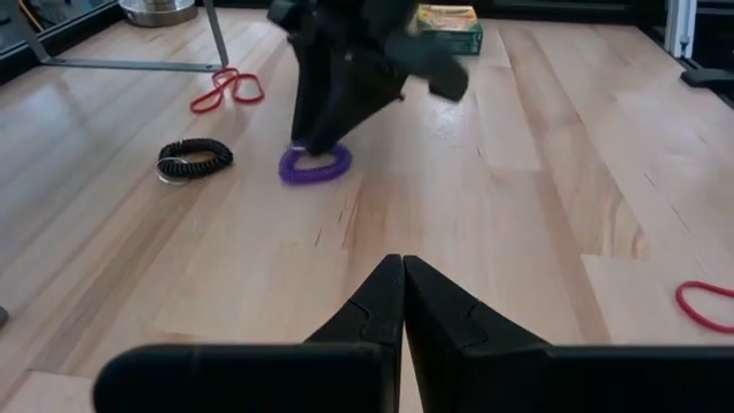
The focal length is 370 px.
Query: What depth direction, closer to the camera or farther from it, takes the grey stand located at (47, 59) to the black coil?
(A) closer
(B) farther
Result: (A)
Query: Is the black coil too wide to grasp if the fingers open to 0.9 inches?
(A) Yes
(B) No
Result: (A)
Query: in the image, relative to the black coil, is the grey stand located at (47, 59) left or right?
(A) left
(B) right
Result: (A)
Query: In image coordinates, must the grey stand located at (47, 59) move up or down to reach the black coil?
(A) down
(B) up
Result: (A)
